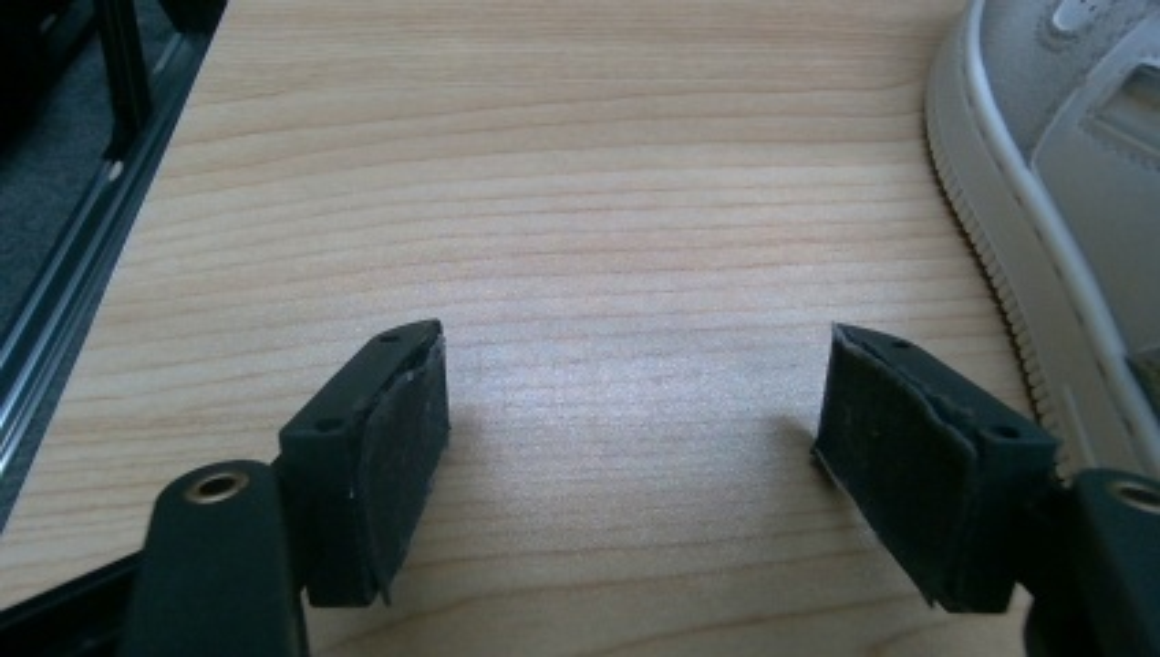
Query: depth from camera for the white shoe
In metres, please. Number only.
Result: 0.110
